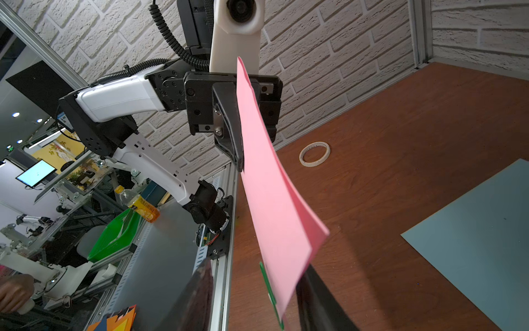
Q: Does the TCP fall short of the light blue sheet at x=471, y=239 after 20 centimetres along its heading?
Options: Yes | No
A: No
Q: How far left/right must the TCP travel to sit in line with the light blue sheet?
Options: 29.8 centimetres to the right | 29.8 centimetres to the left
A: 29.8 centimetres to the right
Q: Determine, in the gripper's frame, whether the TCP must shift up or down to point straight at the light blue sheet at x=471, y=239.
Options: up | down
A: down
